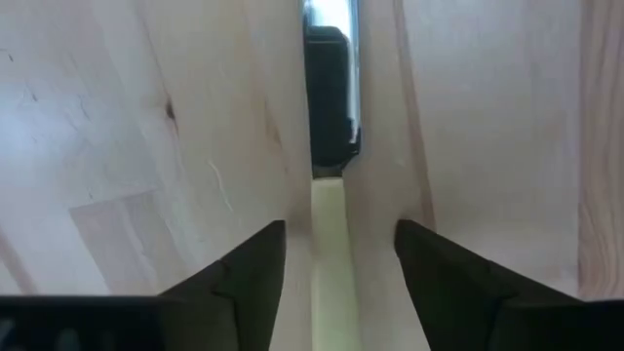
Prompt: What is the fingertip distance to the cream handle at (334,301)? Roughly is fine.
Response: Approx. 2 cm.

